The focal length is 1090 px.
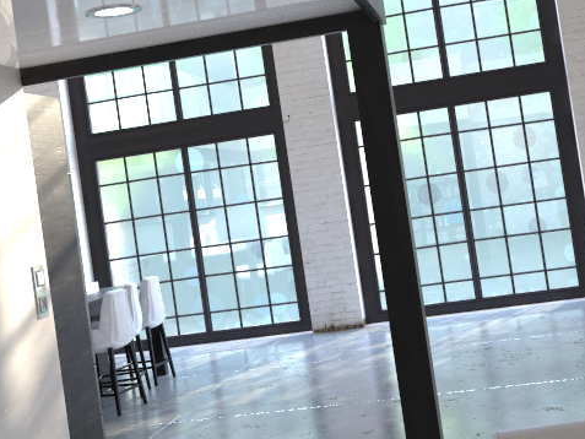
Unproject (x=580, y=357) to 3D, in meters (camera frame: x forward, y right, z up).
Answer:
(7.99, 2.11, -1.01)

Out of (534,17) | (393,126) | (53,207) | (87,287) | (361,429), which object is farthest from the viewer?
(534,17)

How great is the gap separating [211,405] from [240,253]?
405 centimetres

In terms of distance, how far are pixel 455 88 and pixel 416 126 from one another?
588 mm

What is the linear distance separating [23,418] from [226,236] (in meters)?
7.19

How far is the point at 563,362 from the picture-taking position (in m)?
7.89

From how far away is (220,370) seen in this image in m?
9.96

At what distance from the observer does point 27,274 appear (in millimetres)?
5276

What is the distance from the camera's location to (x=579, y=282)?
11419 mm

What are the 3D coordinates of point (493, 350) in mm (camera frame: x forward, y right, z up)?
(8883, 1636, -1059)

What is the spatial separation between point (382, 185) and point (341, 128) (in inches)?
270

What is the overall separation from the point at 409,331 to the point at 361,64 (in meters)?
1.25

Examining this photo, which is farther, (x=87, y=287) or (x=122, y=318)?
(x=87, y=287)

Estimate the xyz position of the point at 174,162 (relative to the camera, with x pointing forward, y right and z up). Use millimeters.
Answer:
(12271, -1327, 646)

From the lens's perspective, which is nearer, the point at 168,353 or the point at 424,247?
the point at 168,353

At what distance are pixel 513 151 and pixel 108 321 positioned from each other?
16.8 feet

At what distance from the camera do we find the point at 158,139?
12.2m

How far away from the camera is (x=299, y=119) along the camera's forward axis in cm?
1165

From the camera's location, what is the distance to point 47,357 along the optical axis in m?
5.37

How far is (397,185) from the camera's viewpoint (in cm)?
500

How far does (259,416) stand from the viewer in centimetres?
755

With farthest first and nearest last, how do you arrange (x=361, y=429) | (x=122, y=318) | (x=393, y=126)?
(x=122, y=318) > (x=361, y=429) > (x=393, y=126)

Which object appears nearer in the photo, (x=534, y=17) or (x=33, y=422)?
(x=33, y=422)
